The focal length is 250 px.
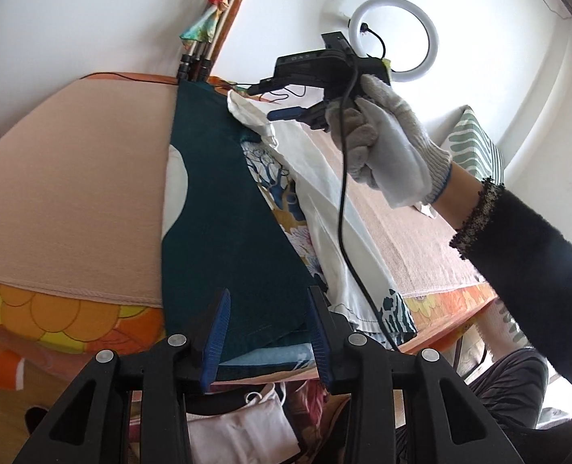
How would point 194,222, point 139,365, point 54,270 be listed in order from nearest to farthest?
point 139,365 → point 54,270 → point 194,222

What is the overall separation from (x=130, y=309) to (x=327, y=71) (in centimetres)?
27.5

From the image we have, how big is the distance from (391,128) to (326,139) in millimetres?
382

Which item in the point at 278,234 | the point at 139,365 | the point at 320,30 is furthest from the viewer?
the point at 320,30

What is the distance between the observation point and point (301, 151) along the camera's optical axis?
42.6 centimetres

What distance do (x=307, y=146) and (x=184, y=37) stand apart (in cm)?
37.1

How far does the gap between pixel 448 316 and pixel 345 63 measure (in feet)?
1.21

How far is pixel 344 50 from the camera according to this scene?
21.6 centimetres

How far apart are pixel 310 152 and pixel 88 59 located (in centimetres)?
63.5

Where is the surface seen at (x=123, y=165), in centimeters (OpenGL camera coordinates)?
(-17.6, 7.3, -22.2)

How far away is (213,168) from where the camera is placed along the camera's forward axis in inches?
10.72

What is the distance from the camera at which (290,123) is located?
20.13 inches

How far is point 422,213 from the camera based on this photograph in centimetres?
53.6

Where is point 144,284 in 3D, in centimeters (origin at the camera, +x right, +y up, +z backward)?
(-10.1, -3.8, -15.6)

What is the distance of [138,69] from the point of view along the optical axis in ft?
1.50

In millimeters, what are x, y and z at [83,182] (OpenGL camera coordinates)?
(-199, 49, -182)

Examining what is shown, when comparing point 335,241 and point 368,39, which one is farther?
point 368,39

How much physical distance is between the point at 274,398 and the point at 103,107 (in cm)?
62.5

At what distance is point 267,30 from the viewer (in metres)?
0.47

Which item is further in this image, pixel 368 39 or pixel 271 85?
pixel 368 39

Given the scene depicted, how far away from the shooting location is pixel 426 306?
29.3cm

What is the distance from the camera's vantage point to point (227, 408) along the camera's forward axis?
1.208 feet

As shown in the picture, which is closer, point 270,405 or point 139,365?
point 139,365
